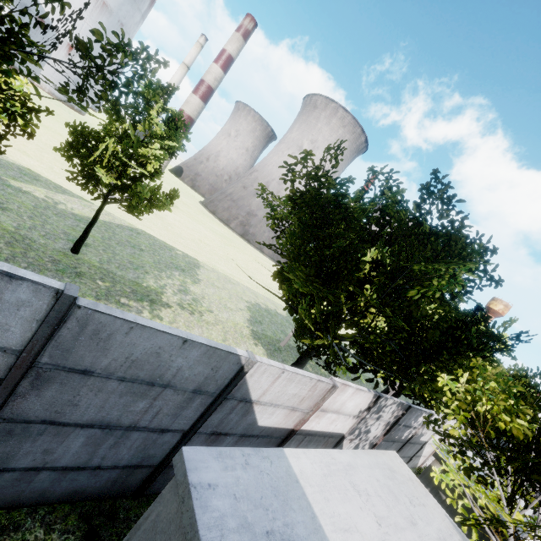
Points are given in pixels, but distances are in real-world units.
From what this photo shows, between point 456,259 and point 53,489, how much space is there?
410 inches

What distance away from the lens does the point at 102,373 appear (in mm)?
3602

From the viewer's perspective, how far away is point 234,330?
51.0 feet

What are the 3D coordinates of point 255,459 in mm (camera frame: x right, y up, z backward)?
(-172, -2194, -3141)

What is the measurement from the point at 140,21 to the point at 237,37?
32.2 m

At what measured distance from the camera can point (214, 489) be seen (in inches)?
98.2

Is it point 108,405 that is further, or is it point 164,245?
point 164,245

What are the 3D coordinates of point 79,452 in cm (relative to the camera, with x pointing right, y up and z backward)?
(-291, -277, -411)

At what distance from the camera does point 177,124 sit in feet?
35.5

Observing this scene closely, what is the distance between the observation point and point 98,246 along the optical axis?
13367 millimetres

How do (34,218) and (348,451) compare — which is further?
(34,218)

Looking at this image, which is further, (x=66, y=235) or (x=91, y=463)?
(x=66, y=235)

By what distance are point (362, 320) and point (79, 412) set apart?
815cm

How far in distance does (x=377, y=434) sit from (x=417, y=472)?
7.23 metres

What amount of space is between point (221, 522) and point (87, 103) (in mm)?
8494

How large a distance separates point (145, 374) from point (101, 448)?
5.27 ft

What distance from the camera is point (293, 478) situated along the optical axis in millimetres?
3289

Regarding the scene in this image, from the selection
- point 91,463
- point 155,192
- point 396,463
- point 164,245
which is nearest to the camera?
point 91,463

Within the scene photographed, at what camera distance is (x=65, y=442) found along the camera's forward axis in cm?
391

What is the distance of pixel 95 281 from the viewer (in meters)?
10.7

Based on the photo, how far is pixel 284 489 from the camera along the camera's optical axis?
9.99ft

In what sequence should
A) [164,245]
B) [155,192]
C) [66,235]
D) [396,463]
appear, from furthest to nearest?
[164,245] > [66,235] > [155,192] > [396,463]

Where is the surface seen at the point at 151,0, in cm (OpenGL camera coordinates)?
(-2928, 6658, -6669)
